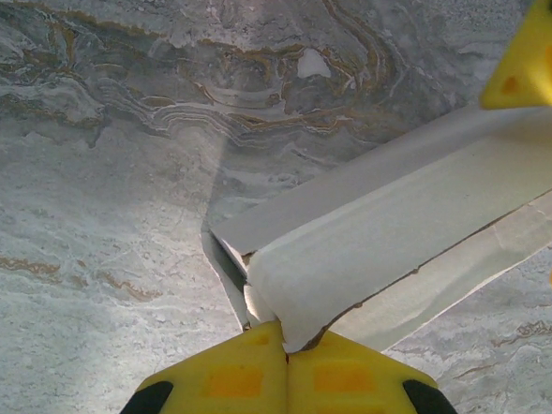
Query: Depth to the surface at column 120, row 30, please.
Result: 19.4 cm
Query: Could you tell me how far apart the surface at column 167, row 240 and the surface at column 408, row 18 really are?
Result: 20.9 cm
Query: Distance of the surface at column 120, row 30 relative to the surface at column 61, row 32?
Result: 2.8 cm
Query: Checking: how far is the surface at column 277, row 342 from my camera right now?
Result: 7.8 cm
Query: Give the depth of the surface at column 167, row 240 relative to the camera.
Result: 20.9 cm
